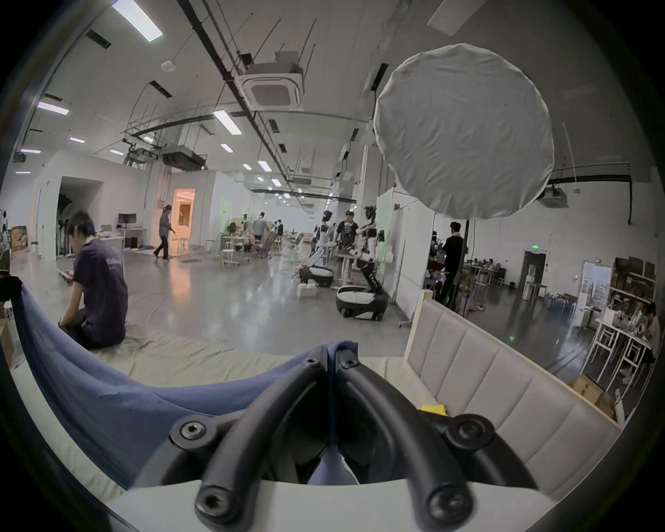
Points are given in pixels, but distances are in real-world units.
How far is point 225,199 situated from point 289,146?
3084 mm

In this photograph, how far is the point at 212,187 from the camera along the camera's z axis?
5.689 metres

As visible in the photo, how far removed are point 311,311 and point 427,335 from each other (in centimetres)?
211.9

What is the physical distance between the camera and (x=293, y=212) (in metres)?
6.714

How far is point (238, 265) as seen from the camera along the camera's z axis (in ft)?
16.395

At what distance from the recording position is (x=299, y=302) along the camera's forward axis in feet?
9.946

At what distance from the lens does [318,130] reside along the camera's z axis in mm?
5720

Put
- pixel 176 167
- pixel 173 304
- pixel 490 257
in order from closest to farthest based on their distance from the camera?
pixel 173 304
pixel 176 167
pixel 490 257

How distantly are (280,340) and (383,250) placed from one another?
95.67 inches

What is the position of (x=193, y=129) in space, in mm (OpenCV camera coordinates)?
(-4797, -4689, 4517)

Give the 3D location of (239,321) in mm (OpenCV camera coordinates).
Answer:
(-1129, 671, 2160)

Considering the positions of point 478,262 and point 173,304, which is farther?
point 478,262

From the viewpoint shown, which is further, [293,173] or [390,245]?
[293,173]

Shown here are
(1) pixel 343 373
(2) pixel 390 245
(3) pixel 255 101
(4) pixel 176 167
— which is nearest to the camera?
(1) pixel 343 373

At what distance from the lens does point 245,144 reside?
5.846 meters

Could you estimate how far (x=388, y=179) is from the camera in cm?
561.8

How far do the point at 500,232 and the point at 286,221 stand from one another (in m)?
8.664

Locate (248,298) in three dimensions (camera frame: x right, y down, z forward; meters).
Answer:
(-1.341, 0.514, 2.907)

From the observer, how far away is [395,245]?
3.715 m

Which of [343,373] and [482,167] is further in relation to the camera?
[482,167]

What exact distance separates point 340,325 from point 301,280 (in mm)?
1715

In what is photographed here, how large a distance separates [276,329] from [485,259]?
8335 mm

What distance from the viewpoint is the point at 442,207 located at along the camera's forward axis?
0.862 m
